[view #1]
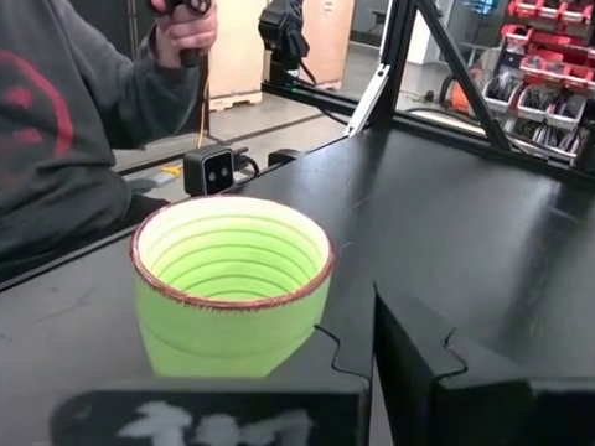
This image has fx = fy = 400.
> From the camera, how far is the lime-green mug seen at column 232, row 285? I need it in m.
0.233 m
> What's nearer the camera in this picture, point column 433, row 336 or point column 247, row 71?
point column 433, row 336
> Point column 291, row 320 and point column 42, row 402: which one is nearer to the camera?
point column 291, row 320
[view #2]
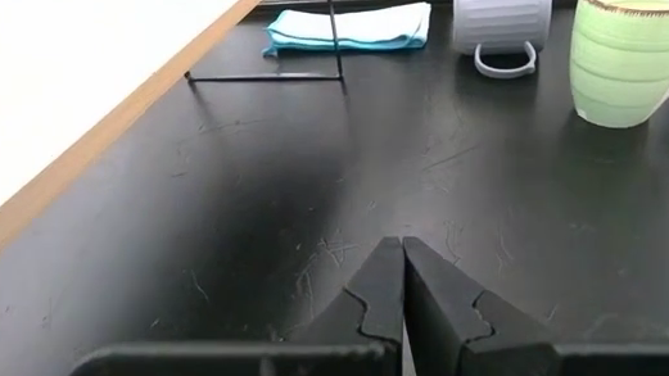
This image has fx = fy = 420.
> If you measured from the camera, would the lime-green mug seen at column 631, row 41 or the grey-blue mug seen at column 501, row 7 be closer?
the lime-green mug
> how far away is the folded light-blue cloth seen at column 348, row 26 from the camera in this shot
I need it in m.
0.554 m
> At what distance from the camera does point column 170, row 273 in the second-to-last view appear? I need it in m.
0.199 m
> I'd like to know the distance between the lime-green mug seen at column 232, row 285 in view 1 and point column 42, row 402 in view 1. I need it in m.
0.118 m
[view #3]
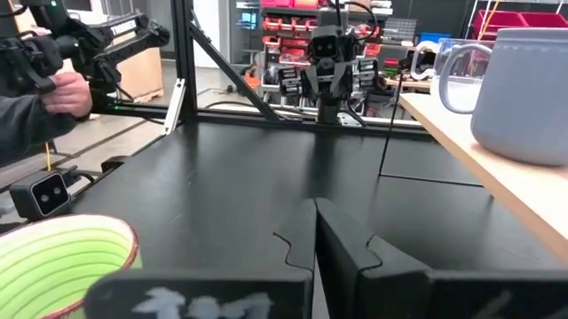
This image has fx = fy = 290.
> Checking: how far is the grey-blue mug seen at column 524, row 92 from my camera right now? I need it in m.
0.196 m
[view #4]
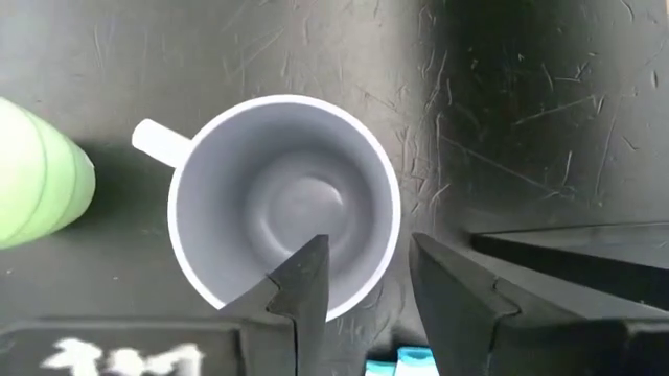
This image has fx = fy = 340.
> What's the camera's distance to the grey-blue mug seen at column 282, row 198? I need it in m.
0.214 m
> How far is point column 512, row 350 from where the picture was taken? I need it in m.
0.053 m
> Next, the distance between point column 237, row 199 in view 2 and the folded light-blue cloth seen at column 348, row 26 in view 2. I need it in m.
0.314 m
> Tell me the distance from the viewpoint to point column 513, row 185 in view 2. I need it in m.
0.317 m
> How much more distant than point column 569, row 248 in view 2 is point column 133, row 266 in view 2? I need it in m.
0.059 m
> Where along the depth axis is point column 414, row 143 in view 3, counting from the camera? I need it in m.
0.669 m
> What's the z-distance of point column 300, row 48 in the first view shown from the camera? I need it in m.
0.812 m
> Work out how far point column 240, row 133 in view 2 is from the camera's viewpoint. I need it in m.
0.436 m
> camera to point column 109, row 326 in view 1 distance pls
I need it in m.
0.277 m
